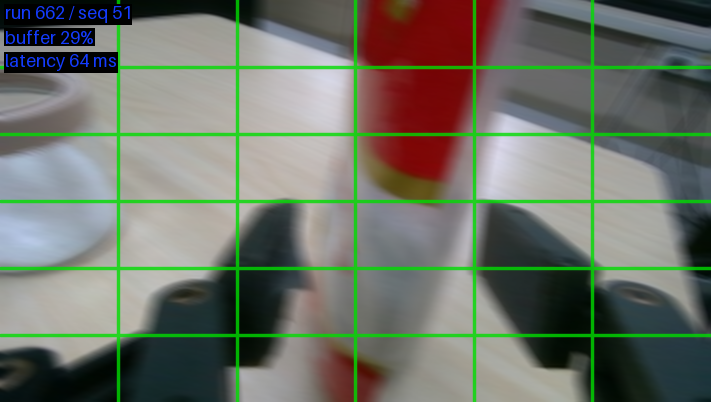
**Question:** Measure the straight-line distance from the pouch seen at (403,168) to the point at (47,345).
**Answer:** 19.8 cm

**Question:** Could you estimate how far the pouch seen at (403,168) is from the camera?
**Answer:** 8.9 cm

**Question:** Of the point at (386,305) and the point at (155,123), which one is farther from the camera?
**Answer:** The point at (155,123)

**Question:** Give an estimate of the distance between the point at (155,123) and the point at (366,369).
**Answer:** 33.8 cm

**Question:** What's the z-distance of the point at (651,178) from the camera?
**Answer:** 41.5 cm

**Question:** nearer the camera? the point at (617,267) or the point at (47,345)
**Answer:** The point at (47,345)

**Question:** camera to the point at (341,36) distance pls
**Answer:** 187.4 cm

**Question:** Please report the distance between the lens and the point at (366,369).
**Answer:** 12.7 cm

